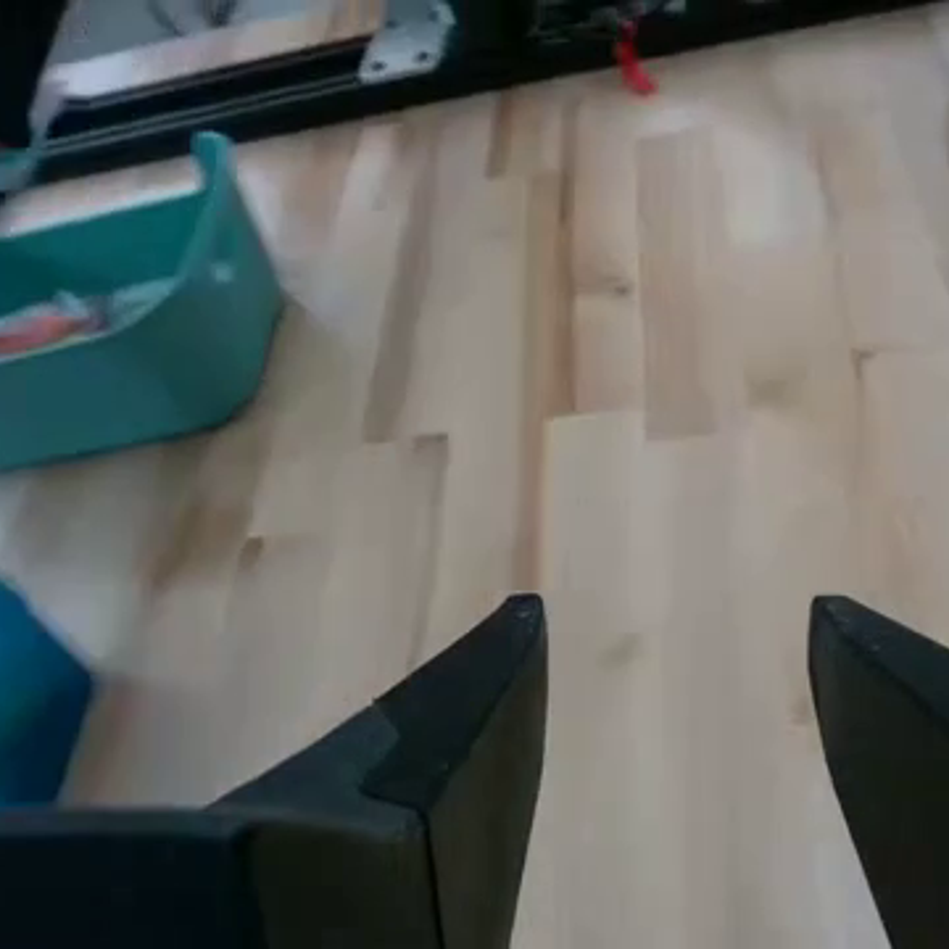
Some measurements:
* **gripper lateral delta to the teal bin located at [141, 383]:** 211 millimeters to the left.
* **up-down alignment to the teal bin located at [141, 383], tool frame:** 30 millimeters down.
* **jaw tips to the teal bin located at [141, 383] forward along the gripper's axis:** 262 millimeters.
